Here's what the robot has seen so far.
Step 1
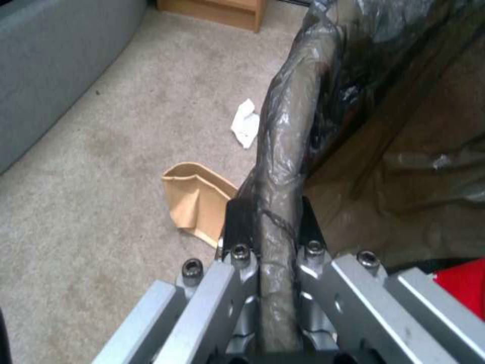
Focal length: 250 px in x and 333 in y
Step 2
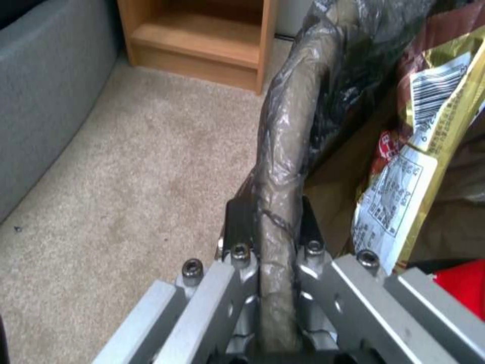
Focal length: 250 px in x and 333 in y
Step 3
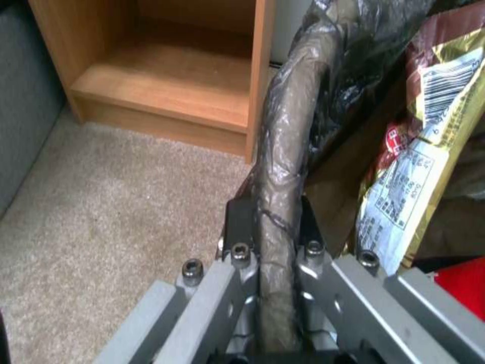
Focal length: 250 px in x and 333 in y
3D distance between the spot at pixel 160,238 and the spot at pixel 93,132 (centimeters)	28
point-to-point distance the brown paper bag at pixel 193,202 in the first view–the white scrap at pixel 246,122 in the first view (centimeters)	26
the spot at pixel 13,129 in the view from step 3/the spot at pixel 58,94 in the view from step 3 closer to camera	spot at pixel 13,129 in the view from step 3
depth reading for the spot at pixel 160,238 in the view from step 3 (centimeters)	41
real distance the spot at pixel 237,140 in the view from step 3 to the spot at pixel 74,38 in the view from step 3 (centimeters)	37
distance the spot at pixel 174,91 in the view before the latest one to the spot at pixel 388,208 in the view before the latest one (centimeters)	65
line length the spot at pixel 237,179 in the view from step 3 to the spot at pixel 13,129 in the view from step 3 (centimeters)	40
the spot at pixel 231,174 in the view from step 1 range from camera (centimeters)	54
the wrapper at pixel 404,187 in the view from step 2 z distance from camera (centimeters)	14
